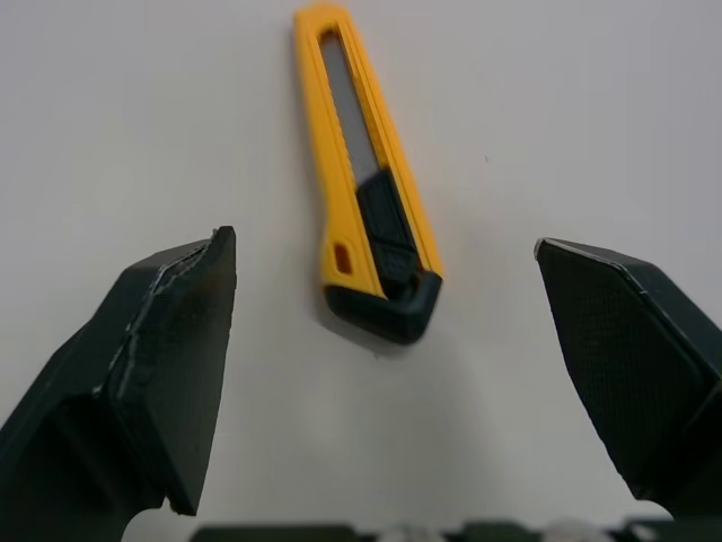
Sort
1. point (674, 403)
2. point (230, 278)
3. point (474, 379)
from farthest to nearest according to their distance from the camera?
point (474, 379) → point (230, 278) → point (674, 403)

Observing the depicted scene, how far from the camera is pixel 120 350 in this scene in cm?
5.7

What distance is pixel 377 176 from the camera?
0.157 metres

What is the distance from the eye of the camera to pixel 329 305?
0.465 ft

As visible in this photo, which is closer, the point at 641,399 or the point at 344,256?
the point at 641,399

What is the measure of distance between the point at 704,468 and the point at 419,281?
0.087m

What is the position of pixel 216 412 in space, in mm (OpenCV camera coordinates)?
(-27, 27, 83)

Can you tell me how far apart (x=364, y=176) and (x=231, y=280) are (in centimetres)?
7.8

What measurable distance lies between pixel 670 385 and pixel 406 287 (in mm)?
83

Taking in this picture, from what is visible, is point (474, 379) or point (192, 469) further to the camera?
point (474, 379)

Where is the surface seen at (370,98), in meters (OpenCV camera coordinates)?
(0.004, -0.067, 0.174)

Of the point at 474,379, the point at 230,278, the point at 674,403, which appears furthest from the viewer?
the point at 474,379

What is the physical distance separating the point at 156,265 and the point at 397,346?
3.25 inches

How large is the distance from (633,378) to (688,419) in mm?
10

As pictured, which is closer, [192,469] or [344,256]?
[192,469]

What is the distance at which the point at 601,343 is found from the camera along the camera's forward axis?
0.075 metres

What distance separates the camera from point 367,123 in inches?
6.74

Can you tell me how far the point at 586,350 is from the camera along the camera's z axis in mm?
80

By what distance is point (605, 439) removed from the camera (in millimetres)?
76

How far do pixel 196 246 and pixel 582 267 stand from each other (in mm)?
72

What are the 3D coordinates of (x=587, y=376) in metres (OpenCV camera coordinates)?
(0.041, 0.019, 0.080)

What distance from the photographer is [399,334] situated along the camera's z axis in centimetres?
13.3

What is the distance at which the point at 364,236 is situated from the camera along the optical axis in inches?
5.71
